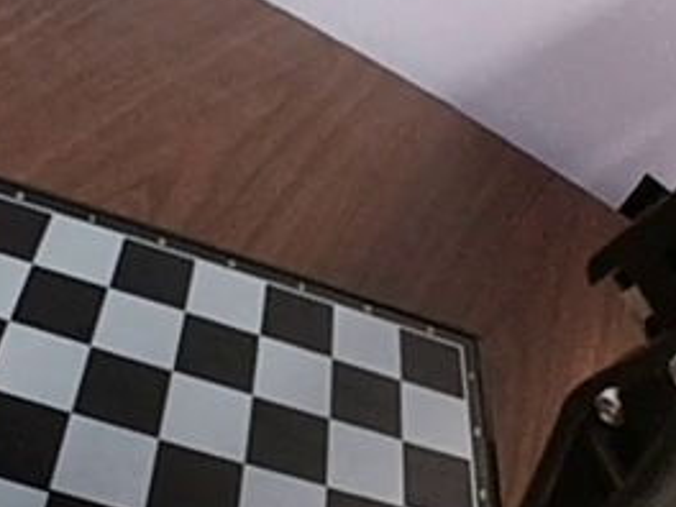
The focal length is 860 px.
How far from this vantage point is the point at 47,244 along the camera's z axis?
1.087ft

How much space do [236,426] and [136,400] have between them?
3.8 cm

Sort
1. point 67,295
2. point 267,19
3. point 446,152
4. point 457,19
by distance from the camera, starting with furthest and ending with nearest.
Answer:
point 457,19 > point 267,19 > point 446,152 > point 67,295

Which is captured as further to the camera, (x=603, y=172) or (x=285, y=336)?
(x=603, y=172)

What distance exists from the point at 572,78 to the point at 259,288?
36.3 cm

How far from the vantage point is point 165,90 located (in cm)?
47.4

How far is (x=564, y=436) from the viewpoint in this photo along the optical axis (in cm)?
14.4

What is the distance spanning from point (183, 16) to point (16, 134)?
0.607ft

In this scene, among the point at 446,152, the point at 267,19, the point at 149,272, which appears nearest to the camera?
the point at 149,272

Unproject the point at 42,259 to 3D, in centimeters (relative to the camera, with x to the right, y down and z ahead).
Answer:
(-11.6, 0.2, 32.4)

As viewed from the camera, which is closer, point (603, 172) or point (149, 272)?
point (149, 272)

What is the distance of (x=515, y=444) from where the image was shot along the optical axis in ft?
1.257

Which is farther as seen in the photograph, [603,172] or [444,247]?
[603,172]

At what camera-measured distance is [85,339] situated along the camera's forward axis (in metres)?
0.305

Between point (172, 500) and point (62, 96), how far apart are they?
24.7 centimetres

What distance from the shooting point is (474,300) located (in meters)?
0.448

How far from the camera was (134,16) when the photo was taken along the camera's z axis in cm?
52.3

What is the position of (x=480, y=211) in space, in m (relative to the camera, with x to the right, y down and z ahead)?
(0.086, -0.026, 0.516)

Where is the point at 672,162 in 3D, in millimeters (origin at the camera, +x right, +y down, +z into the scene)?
(258, -72, 630)

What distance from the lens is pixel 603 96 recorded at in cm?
62.2

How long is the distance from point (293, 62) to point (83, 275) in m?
0.275

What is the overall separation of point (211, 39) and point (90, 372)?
301mm

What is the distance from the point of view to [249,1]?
0.598 m
